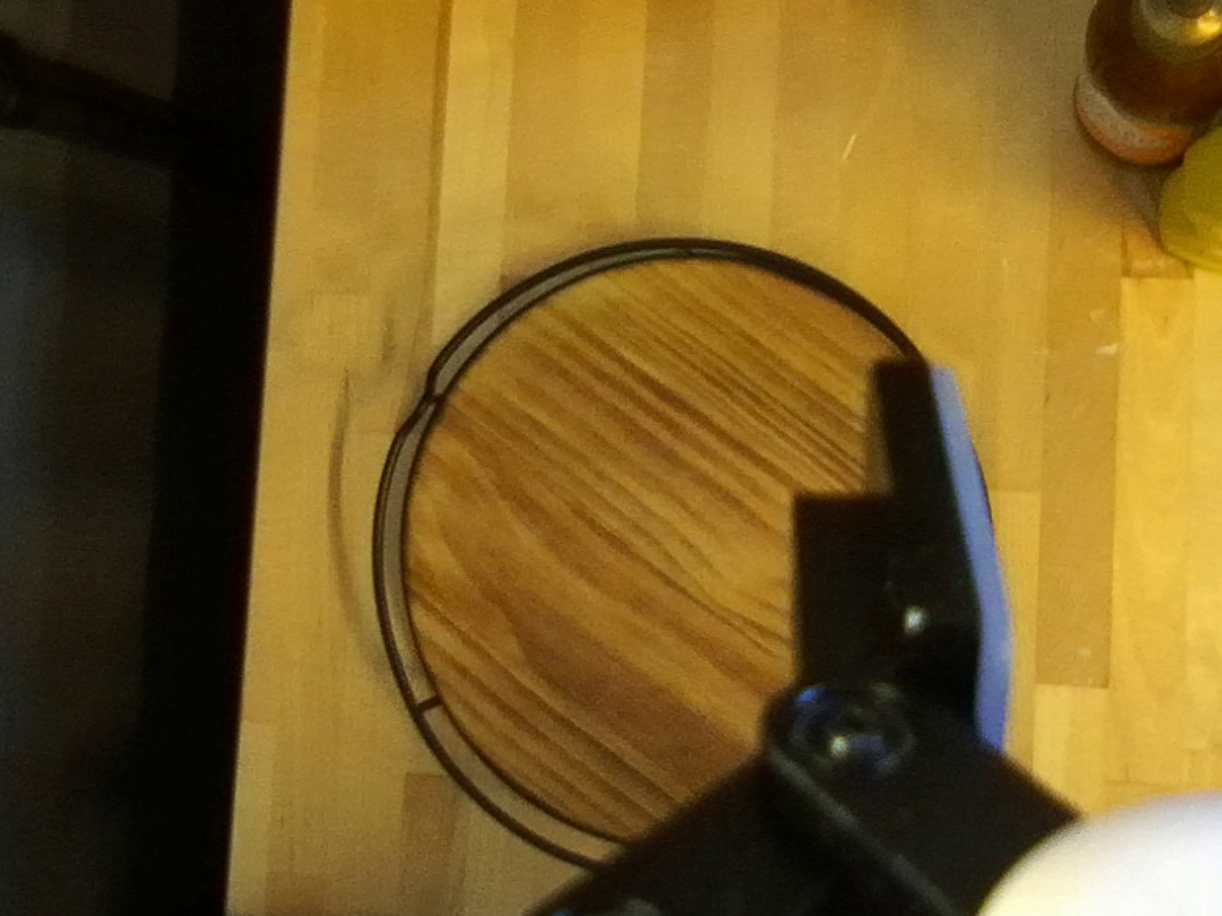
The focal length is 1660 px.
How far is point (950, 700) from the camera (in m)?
0.110
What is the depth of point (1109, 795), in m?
0.640
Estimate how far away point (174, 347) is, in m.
0.918
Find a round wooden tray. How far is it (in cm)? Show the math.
Pixel: (644, 404)
Edge pixels: (485, 806), (726, 244)
Apparent size = sqrt((726 - 485)^2 + (806 - 244)^2) = 611 px
Physical size: about 24.1 cm
Depth = focal length * physical size / apparent size = 1660 * 24.1 / 611 = 65.5 cm
